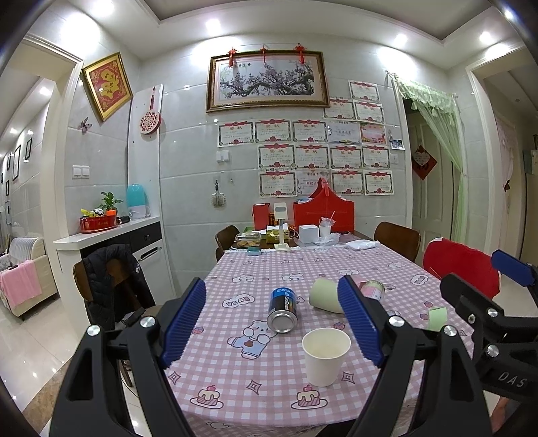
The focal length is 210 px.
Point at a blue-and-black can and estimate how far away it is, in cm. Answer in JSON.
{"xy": [283, 309], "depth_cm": 41.3}
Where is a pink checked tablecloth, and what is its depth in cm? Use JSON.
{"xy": [269, 380], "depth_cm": 28.6}
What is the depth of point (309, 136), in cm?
148.1
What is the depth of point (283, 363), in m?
0.328
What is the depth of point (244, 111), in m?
1.454
